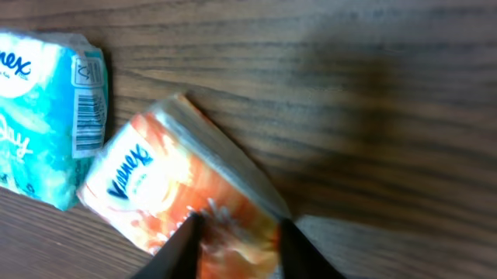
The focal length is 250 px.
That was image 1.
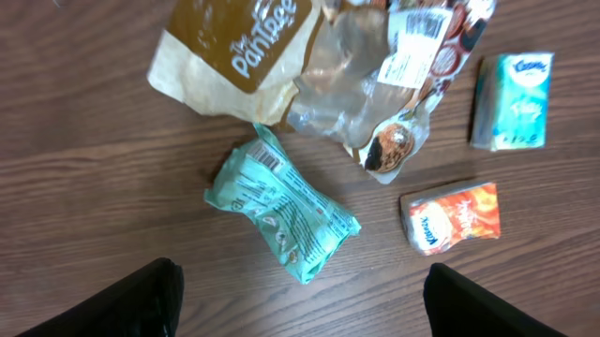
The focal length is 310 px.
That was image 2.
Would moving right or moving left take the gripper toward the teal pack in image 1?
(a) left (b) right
a
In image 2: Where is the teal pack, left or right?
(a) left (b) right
b
